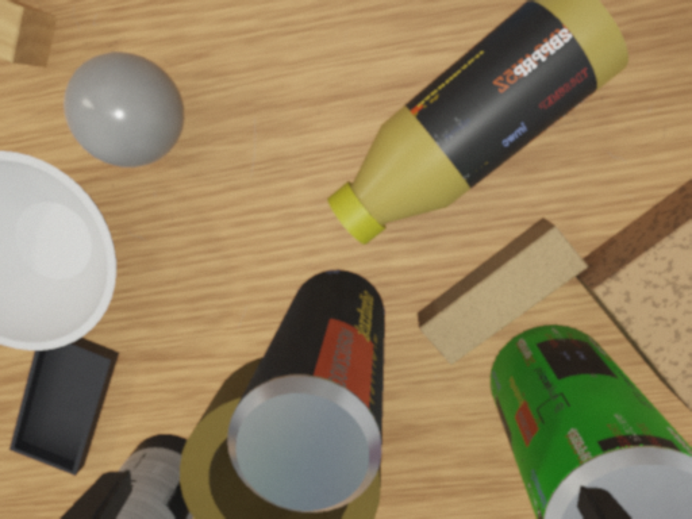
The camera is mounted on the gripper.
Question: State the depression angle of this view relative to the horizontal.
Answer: 74°.

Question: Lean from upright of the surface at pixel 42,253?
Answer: 90°.

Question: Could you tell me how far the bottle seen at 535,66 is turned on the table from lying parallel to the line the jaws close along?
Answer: 41°.

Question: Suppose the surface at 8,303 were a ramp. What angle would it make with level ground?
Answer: 50°.

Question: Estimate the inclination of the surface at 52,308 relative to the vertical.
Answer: 42°.

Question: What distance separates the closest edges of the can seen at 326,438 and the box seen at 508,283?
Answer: 1.8 centimeters.

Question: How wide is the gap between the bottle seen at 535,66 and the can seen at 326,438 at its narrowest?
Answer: 2.2 centimeters.

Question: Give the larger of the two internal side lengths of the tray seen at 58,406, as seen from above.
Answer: 8.2 centimeters.

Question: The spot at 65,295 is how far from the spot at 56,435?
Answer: 10.2 centimeters.

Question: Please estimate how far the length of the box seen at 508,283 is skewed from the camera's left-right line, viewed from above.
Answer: 41°.

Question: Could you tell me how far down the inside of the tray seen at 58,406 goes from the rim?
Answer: 0.8 centimeters.

